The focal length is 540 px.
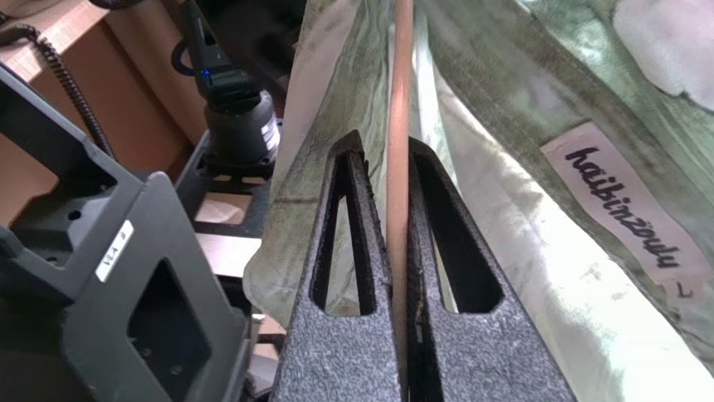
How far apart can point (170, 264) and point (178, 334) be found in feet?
0.288

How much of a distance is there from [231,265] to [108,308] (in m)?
0.267

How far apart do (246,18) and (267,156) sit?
19.57 inches

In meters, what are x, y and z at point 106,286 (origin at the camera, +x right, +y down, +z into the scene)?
(-0.147, 0.050, 0.311)

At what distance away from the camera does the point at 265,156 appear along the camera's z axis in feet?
2.278

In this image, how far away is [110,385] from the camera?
322 millimetres

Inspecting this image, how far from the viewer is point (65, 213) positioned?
0.306 meters

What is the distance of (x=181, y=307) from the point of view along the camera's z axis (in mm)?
429

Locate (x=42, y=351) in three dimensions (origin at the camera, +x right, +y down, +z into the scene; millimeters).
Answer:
(-167, 80, 281)

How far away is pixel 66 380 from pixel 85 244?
3.01 inches

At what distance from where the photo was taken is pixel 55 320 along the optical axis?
0.280 metres

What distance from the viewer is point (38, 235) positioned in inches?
11.62

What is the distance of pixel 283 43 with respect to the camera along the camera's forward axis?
0.679 ft

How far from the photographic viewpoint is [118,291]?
32.3cm

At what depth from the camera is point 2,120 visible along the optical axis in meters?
0.298

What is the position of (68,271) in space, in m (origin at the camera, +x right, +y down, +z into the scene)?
(-0.157, 0.038, 0.286)
